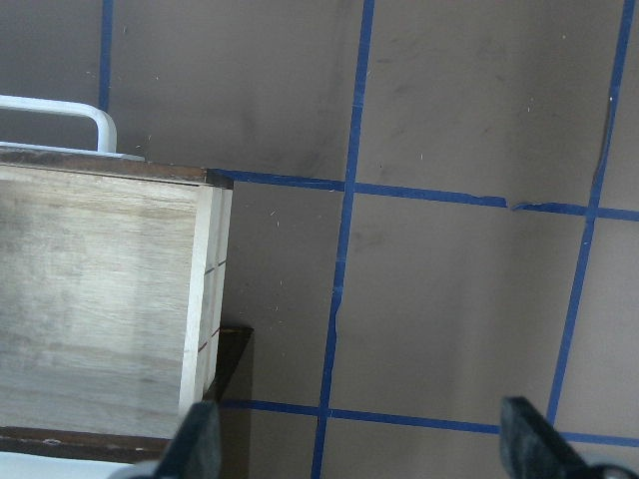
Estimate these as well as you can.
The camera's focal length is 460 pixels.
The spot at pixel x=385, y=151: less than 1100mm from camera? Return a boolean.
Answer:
True
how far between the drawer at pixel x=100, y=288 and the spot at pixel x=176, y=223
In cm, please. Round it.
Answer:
8cm
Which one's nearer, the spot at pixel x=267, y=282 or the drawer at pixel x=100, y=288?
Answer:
The drawer at pixel x=100, y=288
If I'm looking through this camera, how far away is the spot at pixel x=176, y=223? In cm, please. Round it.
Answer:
34cm
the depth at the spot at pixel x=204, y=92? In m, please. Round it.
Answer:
0.44m
